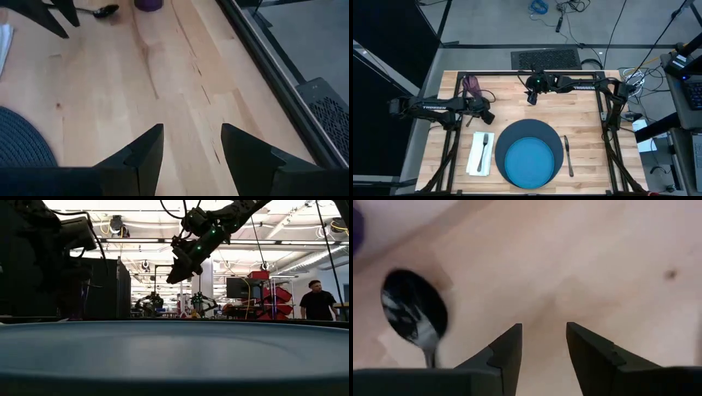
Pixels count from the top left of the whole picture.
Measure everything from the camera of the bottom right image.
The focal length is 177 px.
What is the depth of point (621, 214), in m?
0.150
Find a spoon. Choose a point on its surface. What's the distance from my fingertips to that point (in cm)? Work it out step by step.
Where the fingertips would meet: pixel (545, 330), depth ≈ 11.0 cm
Spoon: pixel (415, 311), depth ≈ 11.4 cm
Ahead = object depth - fingertip depth = 11.4 - 11.0 = 0.4 cm
Right of the fingertips ≈ -8.4 cm
Down from the fingertips ≈ -1.1 cm
Straight-line distance = √(ahead² + right² + down²) = √(0.4² + (-8.4)² + (-1.1)²) = 8.5 cm
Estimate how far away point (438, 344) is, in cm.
13.1
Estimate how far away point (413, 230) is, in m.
0.130
